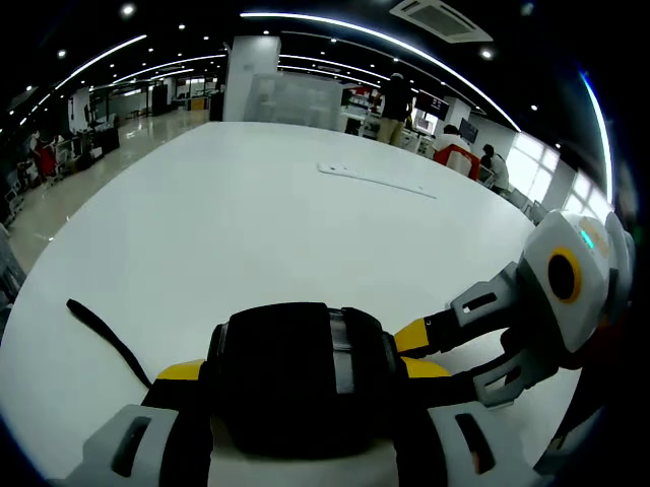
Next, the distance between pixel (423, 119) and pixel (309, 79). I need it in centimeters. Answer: I'd say 374.4 cm.
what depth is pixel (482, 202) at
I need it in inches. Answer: Maybe 24.7 in.
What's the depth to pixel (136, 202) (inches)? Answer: That's 9.1 in.
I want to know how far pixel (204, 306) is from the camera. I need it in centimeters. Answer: It's 15.1 cm away.
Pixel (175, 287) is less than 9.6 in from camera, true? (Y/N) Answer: Y.
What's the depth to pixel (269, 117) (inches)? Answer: Its depth is about 34.1 in.
